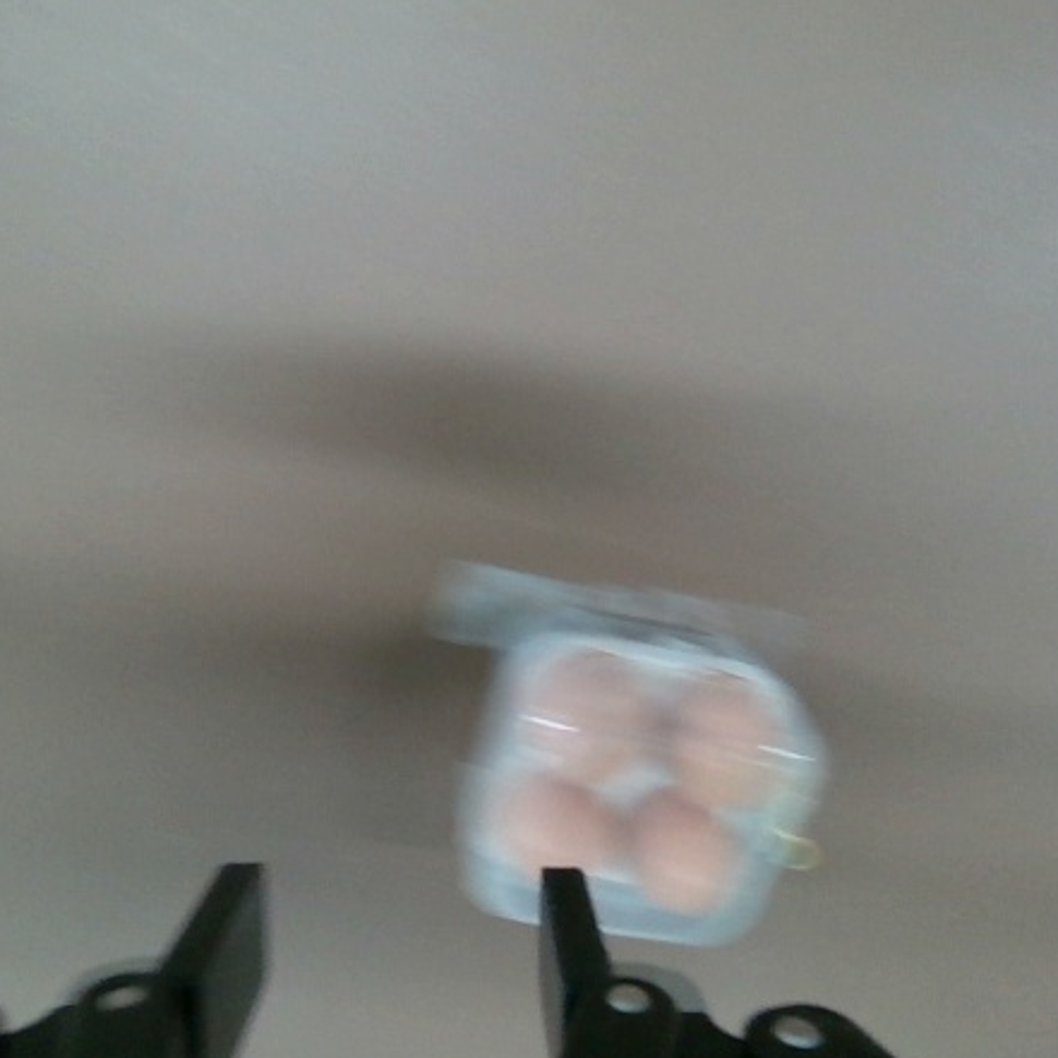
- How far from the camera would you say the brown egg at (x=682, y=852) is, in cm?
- Approx. 34.0 cm
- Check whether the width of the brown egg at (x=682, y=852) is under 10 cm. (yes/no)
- Yes
